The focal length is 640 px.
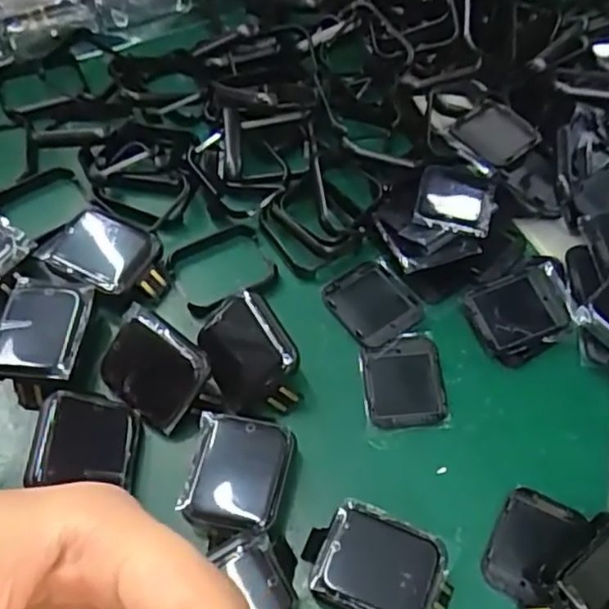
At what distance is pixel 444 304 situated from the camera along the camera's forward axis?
0.286m

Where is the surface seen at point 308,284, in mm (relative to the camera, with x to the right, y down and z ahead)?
(2, -8, 296)

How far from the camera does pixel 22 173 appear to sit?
0.324 m

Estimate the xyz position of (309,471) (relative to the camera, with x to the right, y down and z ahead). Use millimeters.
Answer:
(2, 67, 253)

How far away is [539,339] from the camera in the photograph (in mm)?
269

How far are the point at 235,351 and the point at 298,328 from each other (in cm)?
3.3

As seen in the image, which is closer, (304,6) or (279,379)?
(279,379)

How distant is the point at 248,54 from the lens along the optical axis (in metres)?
0.338

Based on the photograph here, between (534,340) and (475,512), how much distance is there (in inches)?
3.06

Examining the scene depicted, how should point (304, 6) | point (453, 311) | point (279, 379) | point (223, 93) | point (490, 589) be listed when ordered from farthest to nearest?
point (304, 6), point (223, 93), point (453, 311), point (279, 379), point (490, 589)

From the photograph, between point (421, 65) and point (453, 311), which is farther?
point (421, 65)

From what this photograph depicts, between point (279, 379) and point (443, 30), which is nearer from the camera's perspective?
point (279, 379)

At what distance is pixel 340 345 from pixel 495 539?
10.1cm

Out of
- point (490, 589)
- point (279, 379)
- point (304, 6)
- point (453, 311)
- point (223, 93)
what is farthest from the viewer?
point (304, 6)

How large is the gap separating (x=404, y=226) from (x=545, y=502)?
0.129 m

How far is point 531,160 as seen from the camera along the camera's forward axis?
0.320m

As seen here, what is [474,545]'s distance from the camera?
0.763 ft

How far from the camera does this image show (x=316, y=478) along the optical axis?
0.824 feet

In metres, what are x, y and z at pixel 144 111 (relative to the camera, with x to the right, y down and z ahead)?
(-0.079, -0.095, 0.338)

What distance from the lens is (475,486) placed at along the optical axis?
24.4cm

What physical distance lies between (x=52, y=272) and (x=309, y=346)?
0.115 meters

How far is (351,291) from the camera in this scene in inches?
11.42

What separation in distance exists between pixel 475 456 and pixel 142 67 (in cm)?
26.3
